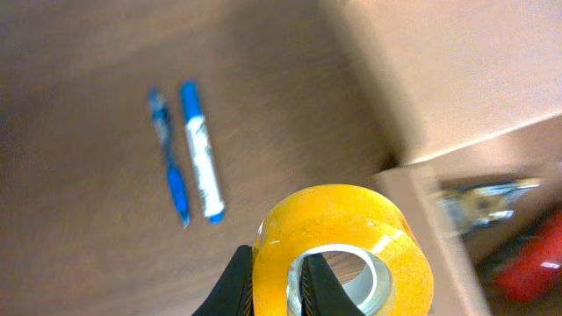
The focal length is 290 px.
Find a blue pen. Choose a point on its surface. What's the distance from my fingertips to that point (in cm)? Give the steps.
Where the fingertips would meet: at (278, 259), depth ~ 9.5 cm
Blue pen: at (156, 102), depth ~ 29.3 cm
Forward = object depth - fingertip depth = 29.3 - 9.5 = 19.8 cm
Right of the fingertips ~ -12.8 cm
Down from the fingertips ~ -9.2 cm
Total distance = sqrt(forward**2 + right**2 + down**2) = sqrt(19.8**2 + (-12.8)**2 + (-9.2)**2) = 25.3 cm
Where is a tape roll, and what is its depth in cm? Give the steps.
Pixel: (336, 218)
Opposite edges: (255, 250), (420, 250)
Apparent size = 420 - 255 = 165 px
True size ~ 4.6 cm
Distance from the camera = focal length * true size / apparent size = 290 * 4.6 / 165 = 8.1 cm
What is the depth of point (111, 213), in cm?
29.5
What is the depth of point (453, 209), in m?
0.24
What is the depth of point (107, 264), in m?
0.29
